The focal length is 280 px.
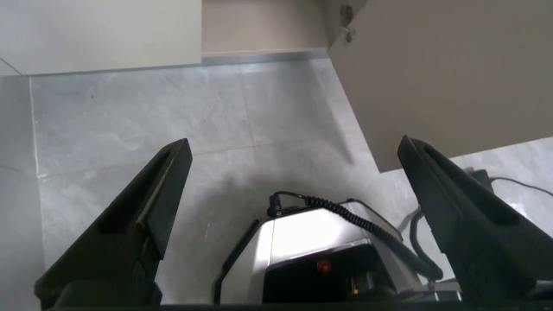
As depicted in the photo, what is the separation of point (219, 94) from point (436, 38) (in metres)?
0.58

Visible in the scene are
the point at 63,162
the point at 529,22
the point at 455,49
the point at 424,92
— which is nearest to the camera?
the point at 529,22

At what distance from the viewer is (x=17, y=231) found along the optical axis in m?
0.60

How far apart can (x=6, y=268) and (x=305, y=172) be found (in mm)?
735

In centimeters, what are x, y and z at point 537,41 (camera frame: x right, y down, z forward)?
(38.0, -17.1, 40.4)

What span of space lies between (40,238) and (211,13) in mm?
711

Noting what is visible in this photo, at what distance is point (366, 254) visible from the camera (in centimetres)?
61.9

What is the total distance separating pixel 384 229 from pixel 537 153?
991 millimetres

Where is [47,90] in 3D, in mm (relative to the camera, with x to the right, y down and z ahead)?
(-601, -181, 730)

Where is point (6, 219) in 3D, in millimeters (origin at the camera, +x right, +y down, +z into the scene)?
(-556, 126, 571)

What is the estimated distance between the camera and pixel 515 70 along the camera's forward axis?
0.44m

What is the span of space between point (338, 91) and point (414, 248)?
0.58 m

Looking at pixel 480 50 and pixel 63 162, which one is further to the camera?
pixel 63 162

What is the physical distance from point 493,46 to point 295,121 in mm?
548

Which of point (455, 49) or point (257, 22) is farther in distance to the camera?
point (257, 22)

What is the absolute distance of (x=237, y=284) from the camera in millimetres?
550

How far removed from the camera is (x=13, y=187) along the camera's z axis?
0.60m

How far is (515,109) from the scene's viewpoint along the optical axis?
18.01 inches

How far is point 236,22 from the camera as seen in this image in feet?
2.54

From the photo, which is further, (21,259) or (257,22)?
(257,22)

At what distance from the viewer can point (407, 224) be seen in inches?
37.20

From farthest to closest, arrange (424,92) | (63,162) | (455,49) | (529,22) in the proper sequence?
(63,162), (424,92), (455,49), (529,22)

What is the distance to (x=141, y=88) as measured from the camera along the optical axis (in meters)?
0.80
